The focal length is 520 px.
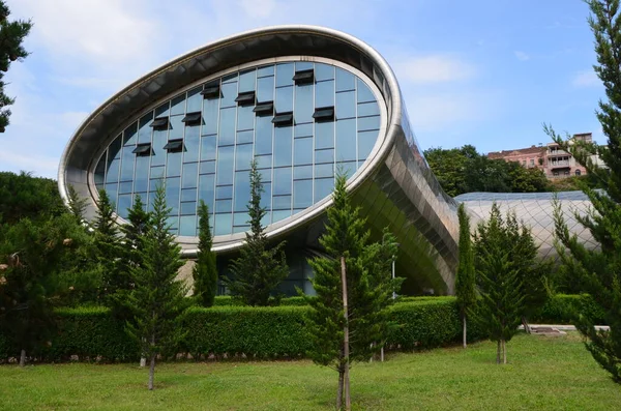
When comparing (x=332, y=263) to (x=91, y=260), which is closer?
(x=332, y=263)

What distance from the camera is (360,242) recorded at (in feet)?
32.7

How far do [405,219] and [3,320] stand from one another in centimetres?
1663

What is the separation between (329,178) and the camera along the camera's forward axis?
2522cm

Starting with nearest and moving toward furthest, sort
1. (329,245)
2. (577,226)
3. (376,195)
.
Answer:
(329,245)
(376,195)
(577,226)

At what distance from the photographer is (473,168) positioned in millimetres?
63812

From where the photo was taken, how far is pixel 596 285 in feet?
25.7

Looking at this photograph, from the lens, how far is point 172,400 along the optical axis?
415 inches

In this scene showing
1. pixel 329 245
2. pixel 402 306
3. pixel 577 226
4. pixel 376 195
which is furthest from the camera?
pixel 577 226

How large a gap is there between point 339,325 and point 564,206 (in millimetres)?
32740

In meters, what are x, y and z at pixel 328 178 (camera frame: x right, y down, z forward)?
(0.87, -1.30, 25.23)

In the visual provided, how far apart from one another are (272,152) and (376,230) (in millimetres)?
6807

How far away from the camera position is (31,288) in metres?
12.0

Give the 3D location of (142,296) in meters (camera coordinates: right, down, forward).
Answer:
(-3.98, 2.16, 12.39)

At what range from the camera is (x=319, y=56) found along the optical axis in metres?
27.9

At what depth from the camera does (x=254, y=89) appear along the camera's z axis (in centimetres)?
2861

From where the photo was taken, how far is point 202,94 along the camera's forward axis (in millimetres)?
29703

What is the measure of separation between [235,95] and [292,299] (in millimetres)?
12603

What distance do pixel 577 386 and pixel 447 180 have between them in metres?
54.6

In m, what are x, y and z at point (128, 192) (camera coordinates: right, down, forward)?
(-10.31, -0.76, 29.70)

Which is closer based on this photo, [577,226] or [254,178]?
[254,178]

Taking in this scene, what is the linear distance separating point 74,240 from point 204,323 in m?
6.82

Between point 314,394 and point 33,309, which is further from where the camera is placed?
point 33,309
